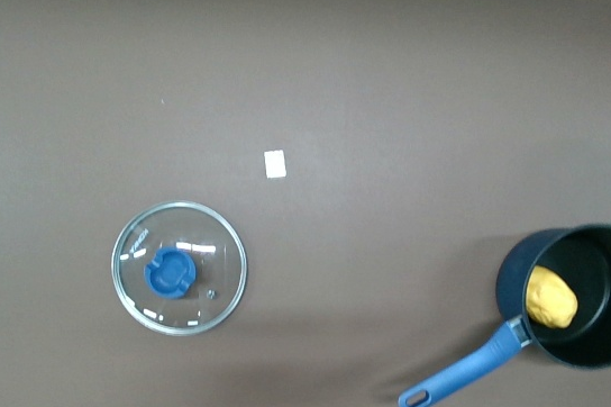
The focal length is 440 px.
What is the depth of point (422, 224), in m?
0.565
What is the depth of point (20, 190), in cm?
54.9
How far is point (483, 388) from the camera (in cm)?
58.7
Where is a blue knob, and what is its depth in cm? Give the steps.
Location: (171, 272)
Edges: (155, 292), (186, 253)
Size in the image = sqrt((186 - 155)^2 + (292 - 253)^2) = 50 px
Actual size: about 5.9 cm
Depth = focal length * actual size / size in the image = 440 * 5.9 / 50 = 51.9 cm
